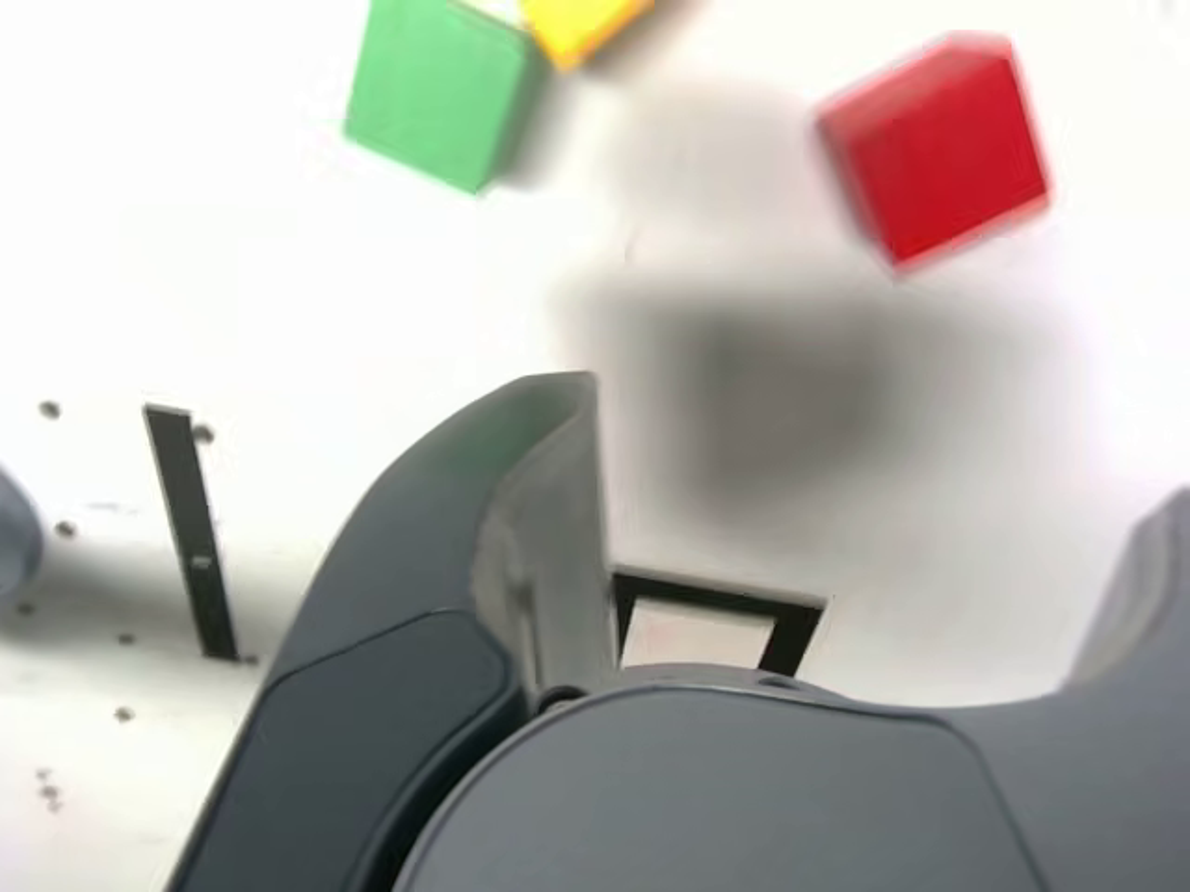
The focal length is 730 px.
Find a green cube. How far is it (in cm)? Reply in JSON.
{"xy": [441, 90], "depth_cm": 17.9}
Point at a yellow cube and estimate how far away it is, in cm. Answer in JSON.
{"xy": [582, 28], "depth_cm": 16.8}
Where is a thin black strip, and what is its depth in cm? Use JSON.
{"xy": [192, 534], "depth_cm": 32.2}
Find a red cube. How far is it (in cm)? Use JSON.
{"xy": [936, 151], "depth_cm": 17.5}
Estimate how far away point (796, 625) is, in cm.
31.6
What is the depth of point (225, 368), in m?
0.27
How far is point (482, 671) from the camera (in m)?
0.07
